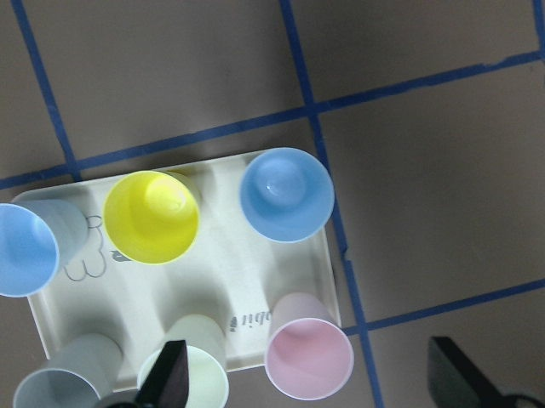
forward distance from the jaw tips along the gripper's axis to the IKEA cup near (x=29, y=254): 167 millimetres.
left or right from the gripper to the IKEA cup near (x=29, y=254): Left.
